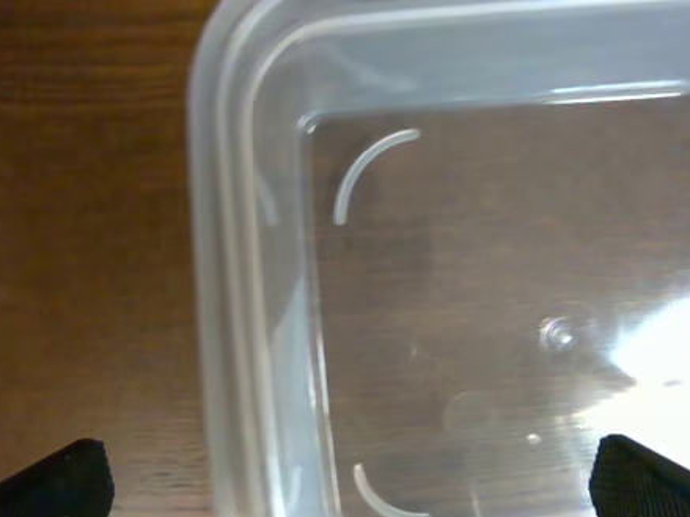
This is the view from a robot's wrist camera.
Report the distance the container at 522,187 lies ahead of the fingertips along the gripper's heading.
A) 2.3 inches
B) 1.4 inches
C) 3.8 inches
C) 3.8 inches

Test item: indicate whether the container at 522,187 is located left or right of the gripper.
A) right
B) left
A) right

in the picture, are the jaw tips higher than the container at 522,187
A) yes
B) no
B) no

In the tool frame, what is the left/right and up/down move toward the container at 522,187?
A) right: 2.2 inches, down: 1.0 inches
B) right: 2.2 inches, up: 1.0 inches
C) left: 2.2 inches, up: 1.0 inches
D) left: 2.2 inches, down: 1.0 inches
B) right: 2.2 inches, up: 1.0 inches

